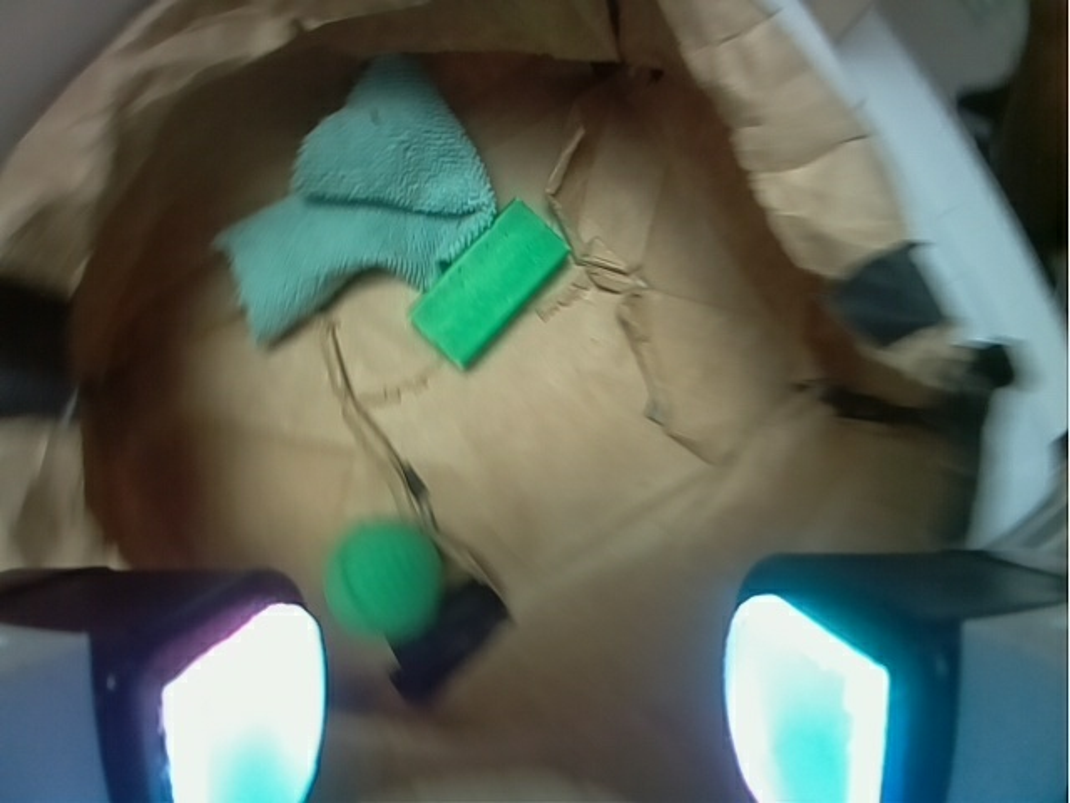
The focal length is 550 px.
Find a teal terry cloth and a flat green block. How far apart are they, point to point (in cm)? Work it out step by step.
Teal terry cloth: at (360, 191), depth ~ 18.9 cm
Flat green block: at (489, 281), depth ~ 20.4 cm
Offset in the image plane ~ 5.2 cm
Depth offset = 20.4 - 18.9 = 1.5 cm
Distance = sqrt(offset in the image plane**2 + depth offset**2) = sqrt(5.2**2 + 1.5**2) = 5.4 cm
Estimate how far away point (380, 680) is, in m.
0.216
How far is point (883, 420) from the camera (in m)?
0.164
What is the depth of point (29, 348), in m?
0.126
